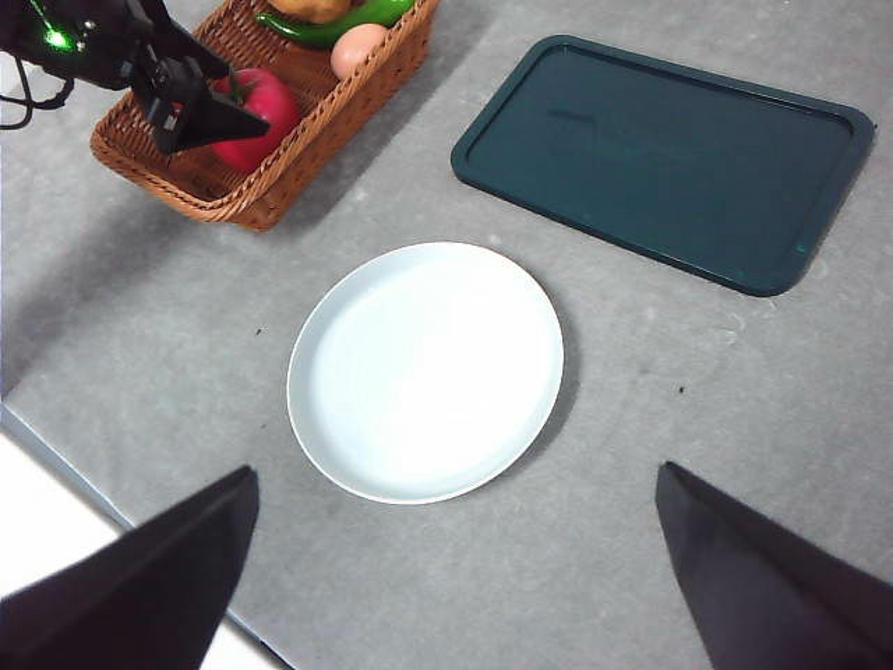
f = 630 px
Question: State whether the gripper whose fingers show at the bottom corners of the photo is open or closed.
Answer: Open

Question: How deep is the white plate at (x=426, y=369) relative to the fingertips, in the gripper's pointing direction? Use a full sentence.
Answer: In the gripper's forward direction, the gap from the tips to the white plate at (x=426, y=369) measures 279 mm.

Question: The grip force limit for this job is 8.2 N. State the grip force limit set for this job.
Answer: 8.2 N

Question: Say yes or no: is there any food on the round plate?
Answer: No, it's empty

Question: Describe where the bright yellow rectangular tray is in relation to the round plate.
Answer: The rectangular tray is dark teal, not bright yellow, and it is above and to the right of the round plate.

